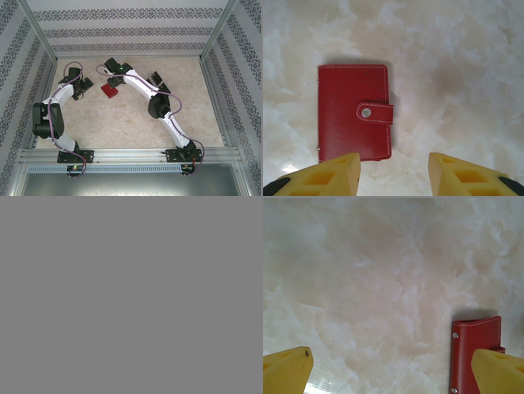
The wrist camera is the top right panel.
Please compute the straight-line distance between the surface at <373, 9> and the card holder located at <353, 113>. (Unit: cm) 12.5cm
Tell me the distance from the camera to the surface at <373, 9>. (Unit: cm) 19.1cm
Q: distance between the surface at <412, 160> and the surface at <346, 163> (cm)? 12.9cm
Which is the more faraway one, the surface at <457, 22> or the surface at <357, 95>? The surface at <457, 22>
The surface at <325, 35> further away than the surface at <346, 163>? (Y/N) Y
What's the camera's distance to the surface at <402, 103> (cm)? 19.1cm
What distance is the card holder located at <353, 113> from the camera at (cm)? 17.0cm
Less than 8cm between the lens and the surface at <412, 160>? (Y/N) N
